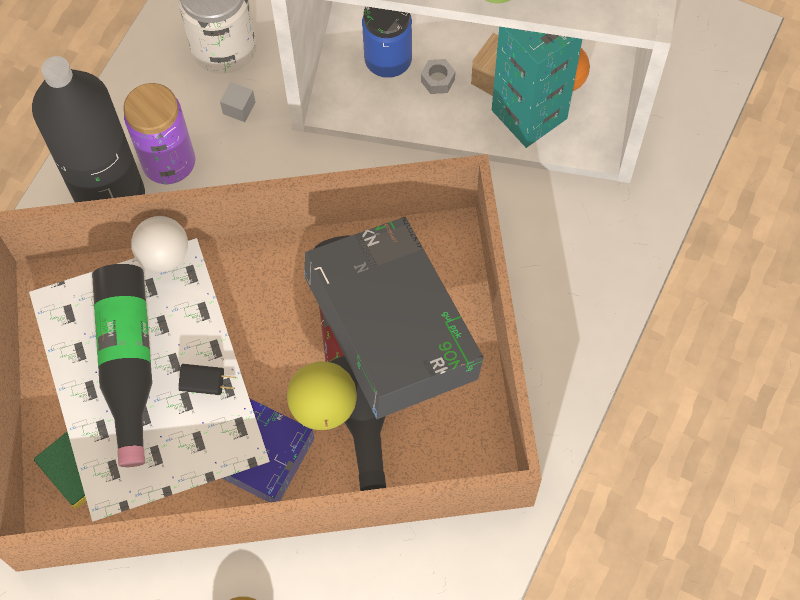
Input: distance from camera to the charger near (202, 379)?
Output: 1.72 meters
Input: What depth would a depth sensor at the camera report for the box near (533, 81)?
Output: 1.74 meters
Input: How far does the nut near (439, 68) sit from the charger near (202, 379)?
Output: 0.52 meters
Input: From the camera, how far is the nut near (439, 68)?
Output: 1.93 meters
Input: Range to the spot at pixel (123, 48)?
Output: 1.97 meters
Input: what is distance of the spot at pixel (172, 449) to the camera
Output: 1.72 meters
Input: What distance is the spot at pixel (37, 463) from the camera at?
Output: 1.73 meters
Input: Find the depth of the spot at pixel (671, 523).
Output: 2.37 meters
